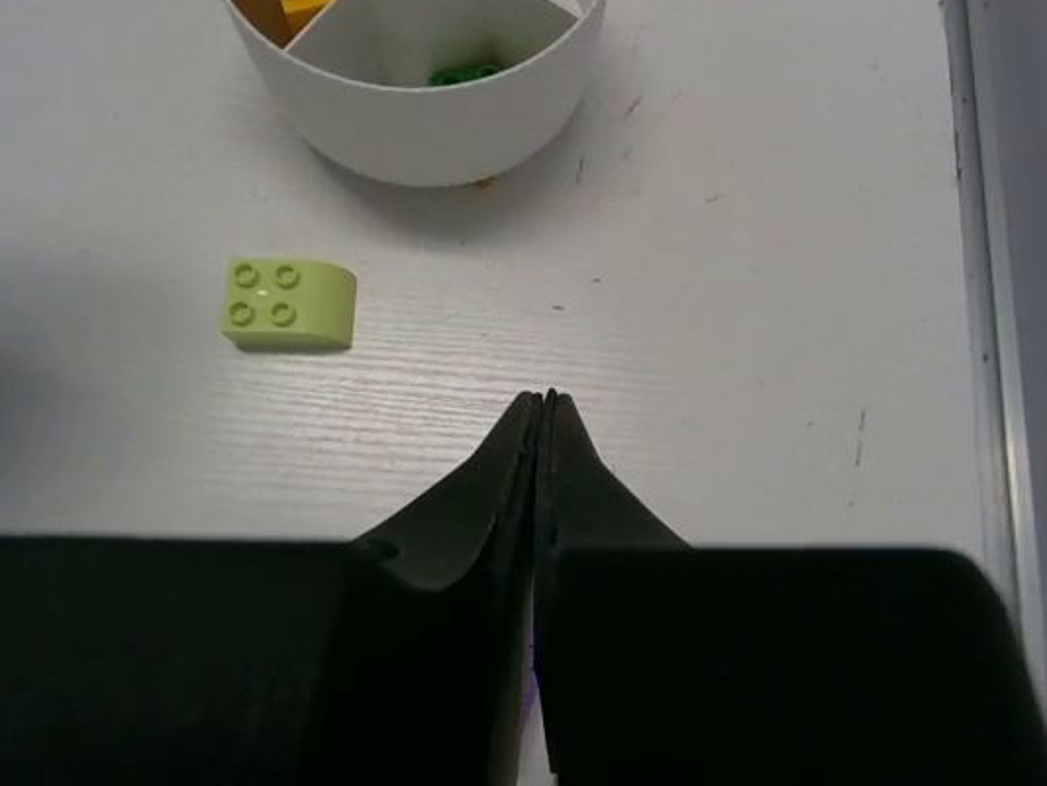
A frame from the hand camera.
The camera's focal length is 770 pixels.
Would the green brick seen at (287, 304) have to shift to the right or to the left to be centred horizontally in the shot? right
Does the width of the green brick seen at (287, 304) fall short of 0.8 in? no
